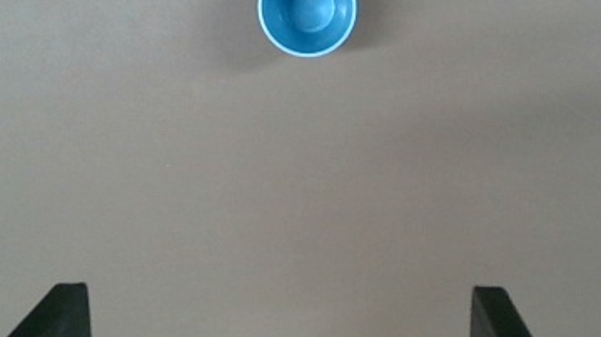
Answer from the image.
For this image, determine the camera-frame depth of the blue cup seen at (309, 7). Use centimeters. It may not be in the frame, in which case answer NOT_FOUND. The depth is 58.7 centimetres.
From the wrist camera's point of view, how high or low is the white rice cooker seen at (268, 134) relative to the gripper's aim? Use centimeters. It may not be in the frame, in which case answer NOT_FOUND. NOT_FOUND
